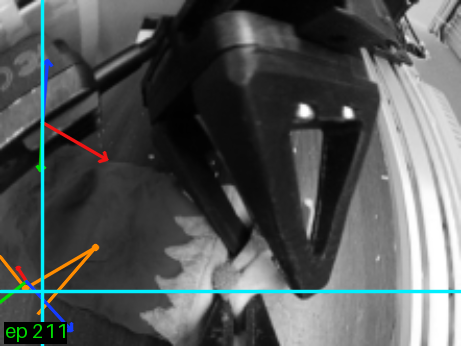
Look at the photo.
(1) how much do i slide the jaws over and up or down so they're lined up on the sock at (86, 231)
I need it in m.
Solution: 0.074m to the left, then 0.021m up
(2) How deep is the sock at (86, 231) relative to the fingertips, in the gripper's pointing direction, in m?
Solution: 0.017m
